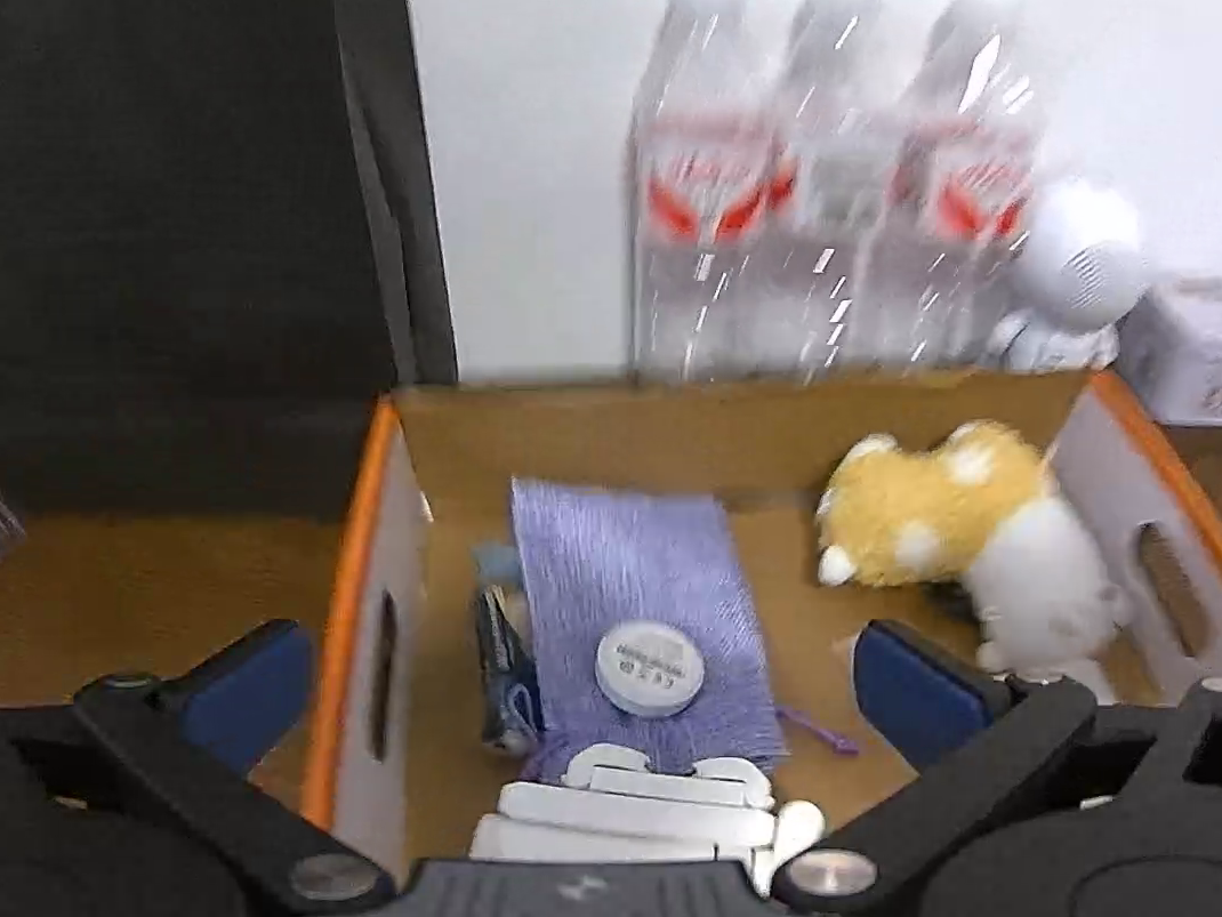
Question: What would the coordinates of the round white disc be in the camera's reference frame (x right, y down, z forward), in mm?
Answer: 24, 93, 310

